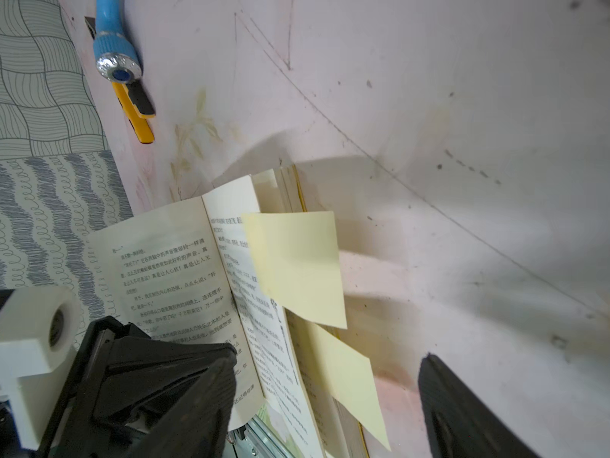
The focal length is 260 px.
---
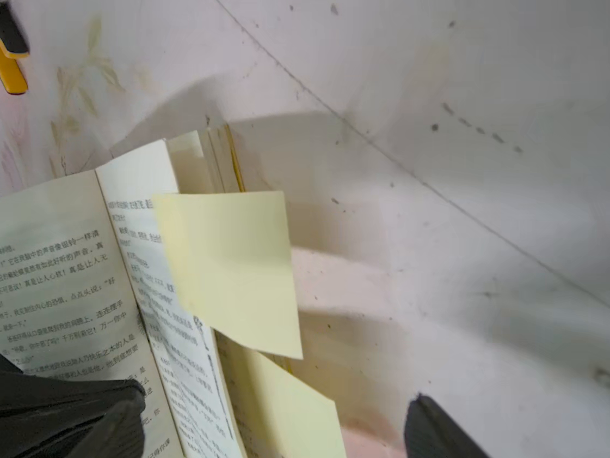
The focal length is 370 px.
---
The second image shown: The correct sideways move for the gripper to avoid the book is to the right.
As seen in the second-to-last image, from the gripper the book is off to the left.
